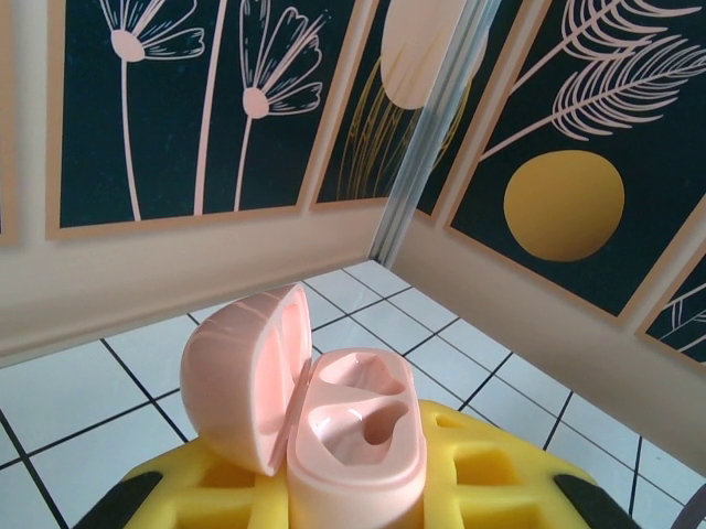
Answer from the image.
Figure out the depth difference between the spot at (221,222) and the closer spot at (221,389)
Approximately 47.1 centimetres.

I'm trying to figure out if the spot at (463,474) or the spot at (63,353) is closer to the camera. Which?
The spot at (463,474).

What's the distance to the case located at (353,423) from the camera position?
Approximately 7.5 centimetres.

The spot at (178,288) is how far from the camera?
Approximately 53.7 centimetres.

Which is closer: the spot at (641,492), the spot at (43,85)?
The spot at (43,85).

